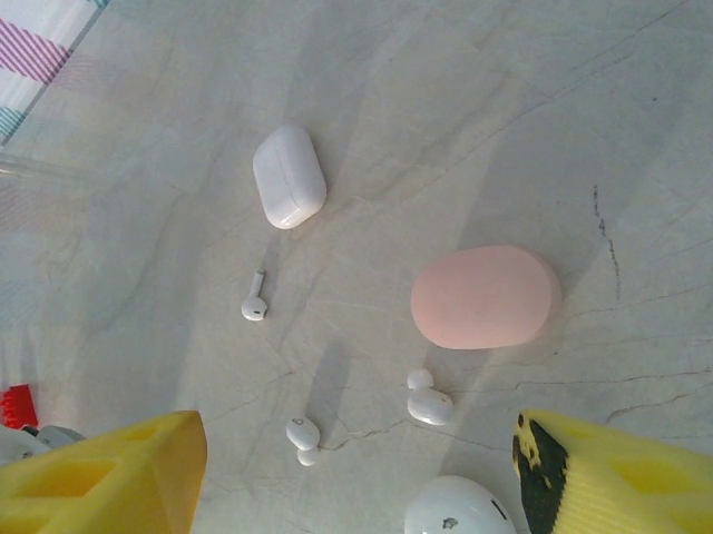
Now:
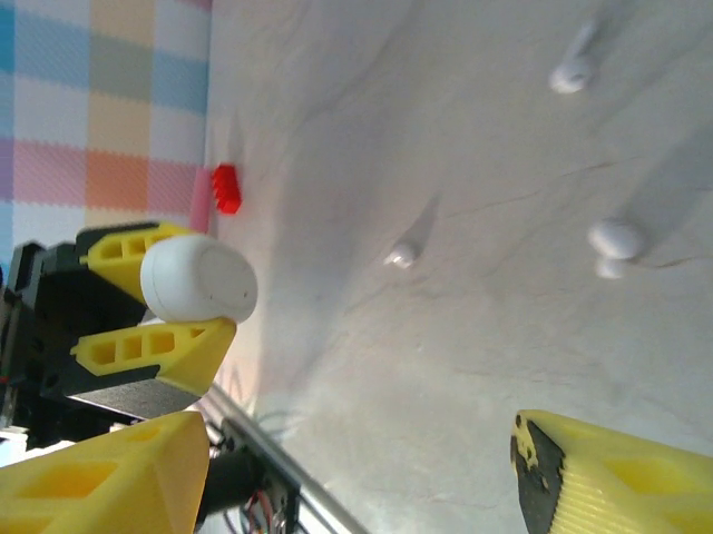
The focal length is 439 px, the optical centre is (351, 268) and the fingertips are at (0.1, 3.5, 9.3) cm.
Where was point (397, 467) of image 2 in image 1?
out of view
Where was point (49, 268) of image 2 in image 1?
out of view
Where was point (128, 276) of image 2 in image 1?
out of view
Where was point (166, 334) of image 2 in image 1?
out of view
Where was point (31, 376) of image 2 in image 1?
out of view
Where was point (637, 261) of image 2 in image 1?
[323, 447]
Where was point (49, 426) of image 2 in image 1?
out of view
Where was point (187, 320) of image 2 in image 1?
out of view
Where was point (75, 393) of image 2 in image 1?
out of view
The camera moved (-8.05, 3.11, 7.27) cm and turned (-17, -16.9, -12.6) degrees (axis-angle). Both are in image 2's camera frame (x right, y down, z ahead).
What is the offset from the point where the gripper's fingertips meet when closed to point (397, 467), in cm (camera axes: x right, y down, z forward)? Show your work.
In image 1: out of view, so can't triangulate
Estimated depth ≈ 32.1 cm
Right of the camera ≈ 3.4 cm
Down from the camera ≈ 14.7 cm
Offset = (right, down, depth) − fingertips = (3.4, 14.7, 32.1) − (0.1, 3.5, 9.3) = (3.3, 11.2, 22.8) cm
Would closing now pinch that exact spot? no
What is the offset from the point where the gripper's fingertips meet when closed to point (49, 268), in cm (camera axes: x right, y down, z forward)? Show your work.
In image 1: out of view, so can't triangulate
Estimated depth ≈ 20.6 cm
Right of the camera = (x − centre x) × depth ÷ focal length = (49 − 351) × 20.6 ÷ 439 = -14.2 cm
Down from the camera = (y − centre y) × depth ÷ focal length = (268 − 268) × 20.6 ÷ 439 = 0.0 cm
Offset = (right, down, depth) − fingertips = (-14.2, 0.0, 20.6) − (0.1, 3.5, 9.3) = (-14.3, -3.5, 11.3) cm
Would closing now pinch that exact spot? no
